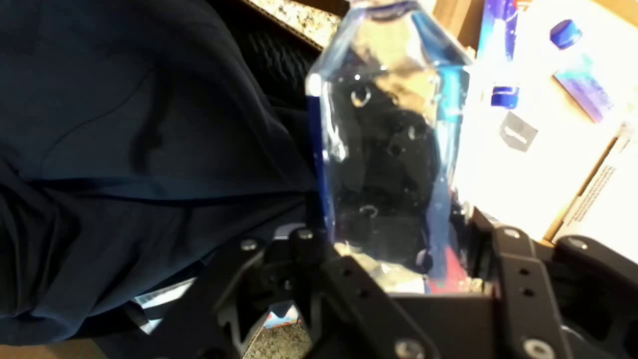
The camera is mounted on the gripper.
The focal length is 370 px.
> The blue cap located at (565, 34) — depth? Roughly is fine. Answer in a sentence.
It's roughly 443 millimeters from the lens.
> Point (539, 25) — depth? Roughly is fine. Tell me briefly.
Around 467 millimeters.
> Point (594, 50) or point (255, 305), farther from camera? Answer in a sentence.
Point (594, 50) lies farther out.
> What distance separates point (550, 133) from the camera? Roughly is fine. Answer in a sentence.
It's roughly 502 millimeters from the lens.
